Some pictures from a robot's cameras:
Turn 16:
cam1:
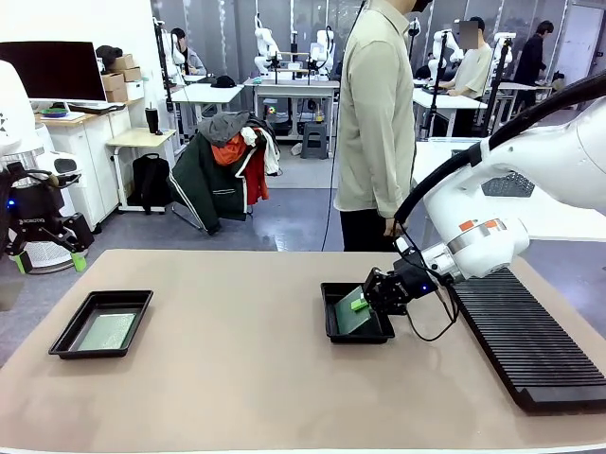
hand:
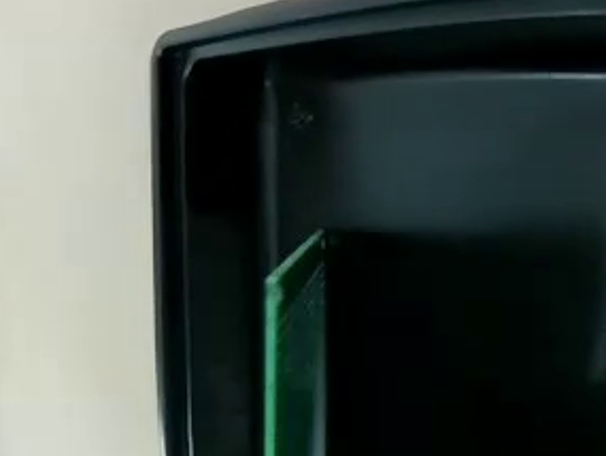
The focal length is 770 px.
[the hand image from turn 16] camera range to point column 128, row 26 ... 11 inches
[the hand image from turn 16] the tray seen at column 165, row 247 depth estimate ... 8 inches
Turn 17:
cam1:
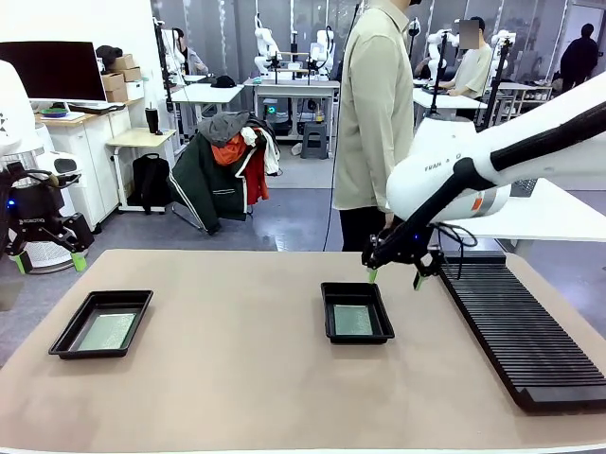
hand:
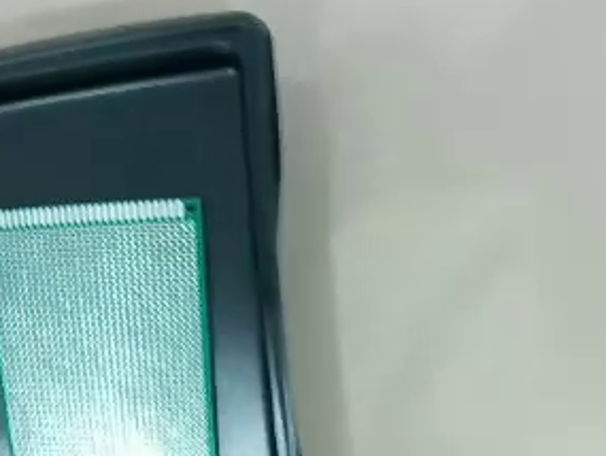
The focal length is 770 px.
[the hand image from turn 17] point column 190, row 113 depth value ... 10 inches
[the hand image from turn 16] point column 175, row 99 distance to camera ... 8 inches
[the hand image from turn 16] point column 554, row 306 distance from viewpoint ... 6 inches
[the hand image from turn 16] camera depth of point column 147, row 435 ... 11 inches
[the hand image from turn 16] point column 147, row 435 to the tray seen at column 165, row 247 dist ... 5 inches
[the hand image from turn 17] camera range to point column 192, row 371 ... 10 inches
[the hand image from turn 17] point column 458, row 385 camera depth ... 10 inches
